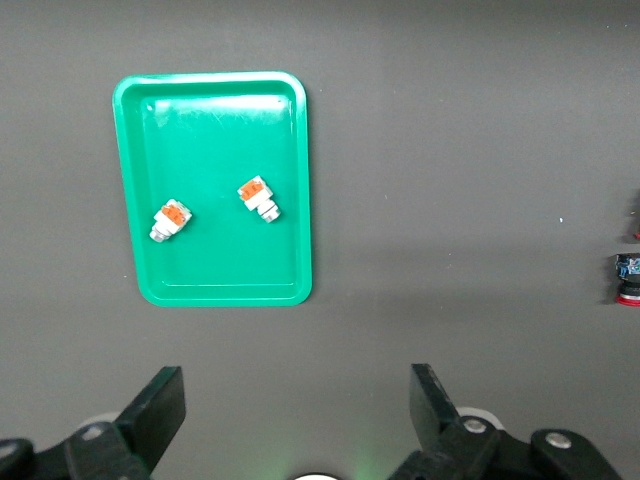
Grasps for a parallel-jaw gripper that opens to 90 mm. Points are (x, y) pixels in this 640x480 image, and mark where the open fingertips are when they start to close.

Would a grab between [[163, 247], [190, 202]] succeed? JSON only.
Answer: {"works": true}

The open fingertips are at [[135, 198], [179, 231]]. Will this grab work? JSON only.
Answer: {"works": false, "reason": "blocked"}

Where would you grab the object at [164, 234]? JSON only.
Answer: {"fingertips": [[155, 209], [187, 234]]}

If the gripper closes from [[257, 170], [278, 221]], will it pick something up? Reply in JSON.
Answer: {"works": true}

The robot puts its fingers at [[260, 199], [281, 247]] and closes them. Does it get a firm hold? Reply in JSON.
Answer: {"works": false, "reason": "finger_hits_object"}

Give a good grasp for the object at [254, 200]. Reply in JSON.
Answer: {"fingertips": [[246, 173], [284, 221]]}

